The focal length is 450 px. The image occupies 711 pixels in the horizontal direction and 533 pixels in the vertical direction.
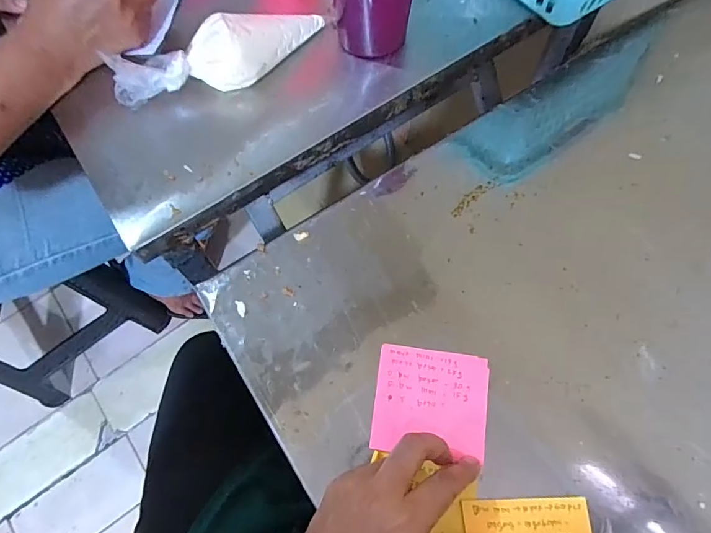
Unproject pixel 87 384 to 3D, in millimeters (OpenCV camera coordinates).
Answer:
(-643, 284, 1023)

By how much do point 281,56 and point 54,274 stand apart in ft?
1.514

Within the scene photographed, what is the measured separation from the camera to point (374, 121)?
1.313 feet

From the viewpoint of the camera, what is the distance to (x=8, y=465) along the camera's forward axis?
3.069ft

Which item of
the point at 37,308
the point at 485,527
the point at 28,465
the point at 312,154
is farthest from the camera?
the point at 37,308

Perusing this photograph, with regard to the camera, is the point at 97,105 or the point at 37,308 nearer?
the point at 97,105

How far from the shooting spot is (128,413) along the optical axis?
0.988 metres

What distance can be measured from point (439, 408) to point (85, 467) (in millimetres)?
978

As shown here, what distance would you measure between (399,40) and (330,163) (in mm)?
158

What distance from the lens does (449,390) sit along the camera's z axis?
327mm

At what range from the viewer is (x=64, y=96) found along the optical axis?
0.396 m

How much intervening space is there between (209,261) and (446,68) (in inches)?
11.07

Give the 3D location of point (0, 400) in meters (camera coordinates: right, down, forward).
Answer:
(-0.835, 0.315, 0.987)

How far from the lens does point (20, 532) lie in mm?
880

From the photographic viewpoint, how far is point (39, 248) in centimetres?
57.1

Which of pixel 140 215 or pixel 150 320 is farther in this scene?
pixel 150 320

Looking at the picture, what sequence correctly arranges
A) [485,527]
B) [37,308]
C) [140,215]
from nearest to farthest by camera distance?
[485,527]
[140,215]
[37,308]

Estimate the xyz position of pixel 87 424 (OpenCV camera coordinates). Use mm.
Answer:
(-617, 364, 972)

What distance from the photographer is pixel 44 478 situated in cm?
92.8

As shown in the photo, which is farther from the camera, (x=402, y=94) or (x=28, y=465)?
(x=28, y=465)

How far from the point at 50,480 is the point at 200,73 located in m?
0.998

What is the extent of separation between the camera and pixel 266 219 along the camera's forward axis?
1.716 ft

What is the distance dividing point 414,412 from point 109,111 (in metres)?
0.361
